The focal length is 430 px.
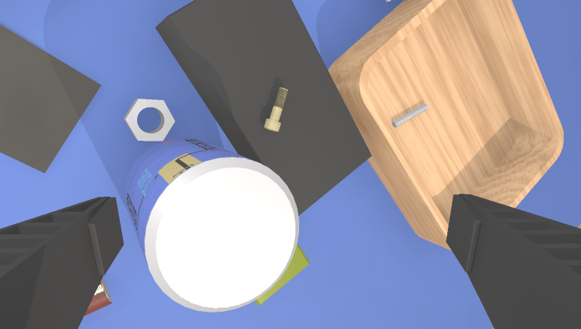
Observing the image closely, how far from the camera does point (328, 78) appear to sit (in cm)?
27.6

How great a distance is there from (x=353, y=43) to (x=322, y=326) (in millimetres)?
235

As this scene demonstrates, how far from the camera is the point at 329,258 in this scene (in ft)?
1.16

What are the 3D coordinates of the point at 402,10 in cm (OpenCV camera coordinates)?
(8.6, -11.9, 32.8)

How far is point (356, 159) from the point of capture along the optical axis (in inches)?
11.62

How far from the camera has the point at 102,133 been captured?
0.872ft

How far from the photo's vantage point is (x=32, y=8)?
241 millimetres

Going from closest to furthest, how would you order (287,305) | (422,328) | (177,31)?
1. (177,31)
2. (287,305)
3. (422,328)

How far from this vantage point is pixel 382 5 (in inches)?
13.39

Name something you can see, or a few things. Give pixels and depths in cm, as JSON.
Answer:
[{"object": "can", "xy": [211, 223], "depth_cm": 19.0}, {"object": "box", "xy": [248, 81], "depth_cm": 25.3}, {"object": "nut", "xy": [161, 128], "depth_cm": 26.8}, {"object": "bolt", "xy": [276, 111], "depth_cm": 25.6}, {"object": "tile", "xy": [36, 101], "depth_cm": 24.6}, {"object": "tray", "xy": [467, 99], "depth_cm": 39.1}]

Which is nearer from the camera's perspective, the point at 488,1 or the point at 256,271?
the point at 256,271

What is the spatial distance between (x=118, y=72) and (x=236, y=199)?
13.1cm

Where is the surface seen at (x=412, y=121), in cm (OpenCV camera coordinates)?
(10.5, -3.7, 36.7)

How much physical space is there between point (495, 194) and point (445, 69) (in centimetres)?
12.4

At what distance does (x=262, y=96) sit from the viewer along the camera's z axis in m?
0.26

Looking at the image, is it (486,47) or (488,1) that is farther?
(486,47)

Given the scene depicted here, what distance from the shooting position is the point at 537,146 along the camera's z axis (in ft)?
1.33

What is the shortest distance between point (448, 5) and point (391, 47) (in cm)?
11.2
